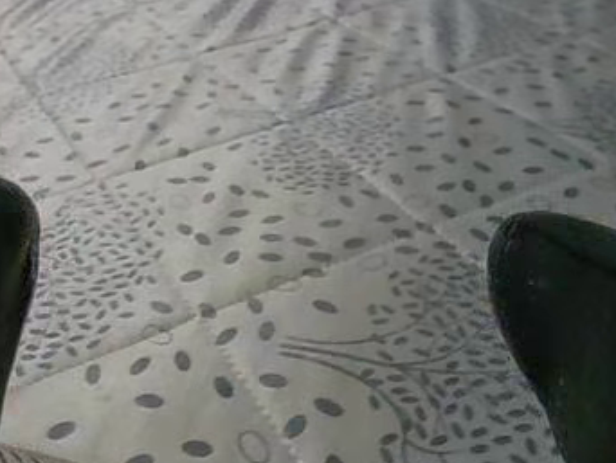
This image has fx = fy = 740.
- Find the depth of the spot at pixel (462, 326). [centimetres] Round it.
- 25 centimetres.
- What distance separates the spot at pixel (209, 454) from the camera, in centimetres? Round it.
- 21 centimetres.
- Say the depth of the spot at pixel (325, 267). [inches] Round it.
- 11 inches.
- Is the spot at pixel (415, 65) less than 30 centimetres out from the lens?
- No.
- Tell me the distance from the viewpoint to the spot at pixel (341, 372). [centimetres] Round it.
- 24 centimetres.
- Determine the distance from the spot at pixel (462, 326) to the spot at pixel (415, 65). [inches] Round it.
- 8 inches.
